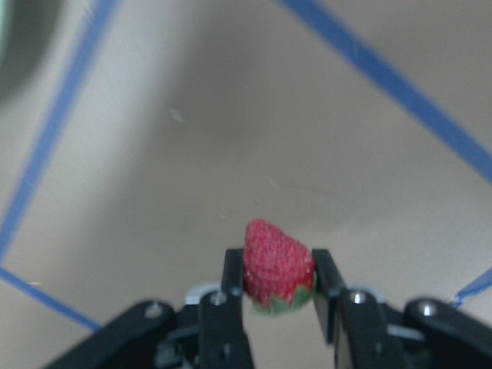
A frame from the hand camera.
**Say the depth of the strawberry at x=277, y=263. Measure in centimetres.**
13.4 centimetres.

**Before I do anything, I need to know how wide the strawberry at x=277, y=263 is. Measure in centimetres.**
2.7 centimetres.

